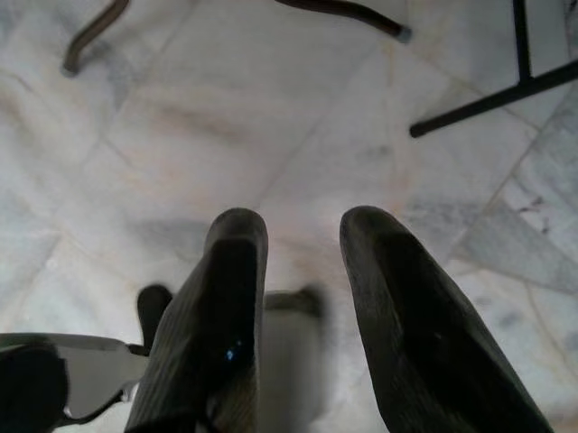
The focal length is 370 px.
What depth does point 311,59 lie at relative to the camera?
25.76 inches

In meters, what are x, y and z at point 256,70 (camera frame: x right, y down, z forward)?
(-0.062, -0.265, 0.664)

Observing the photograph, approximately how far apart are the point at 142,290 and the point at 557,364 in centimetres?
73.7

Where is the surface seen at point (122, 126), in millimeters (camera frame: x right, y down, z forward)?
(-321, -170, 693)

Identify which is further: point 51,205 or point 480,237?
point 51,205

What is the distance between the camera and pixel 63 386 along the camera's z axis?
35.2 cm

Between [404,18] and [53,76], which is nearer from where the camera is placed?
[404,18]

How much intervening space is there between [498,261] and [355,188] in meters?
0.28

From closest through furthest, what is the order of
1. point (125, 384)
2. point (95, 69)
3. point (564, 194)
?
1. point (125, 384)
2. point (564, 194)
3. point (95, 69)

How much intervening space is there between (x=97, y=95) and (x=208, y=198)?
306 mm

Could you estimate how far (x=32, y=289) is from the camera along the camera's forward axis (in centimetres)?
69.4

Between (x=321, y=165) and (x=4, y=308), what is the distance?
661 millimetres

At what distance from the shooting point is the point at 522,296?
24.78 inches

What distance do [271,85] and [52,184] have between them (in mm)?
471

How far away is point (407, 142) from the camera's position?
2.090 ft

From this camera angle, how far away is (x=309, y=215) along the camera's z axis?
0.65 m

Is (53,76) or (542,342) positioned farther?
(53,76)

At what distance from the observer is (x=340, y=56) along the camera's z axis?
0.65 metres

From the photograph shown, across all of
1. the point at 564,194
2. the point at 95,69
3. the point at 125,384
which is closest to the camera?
the point at 125,384

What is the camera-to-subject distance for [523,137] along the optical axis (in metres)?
0.63

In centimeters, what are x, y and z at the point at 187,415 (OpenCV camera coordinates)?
(-2.9, 5.7, 10.2)

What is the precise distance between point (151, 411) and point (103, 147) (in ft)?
2.30

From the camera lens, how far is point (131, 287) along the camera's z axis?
2.165 feet
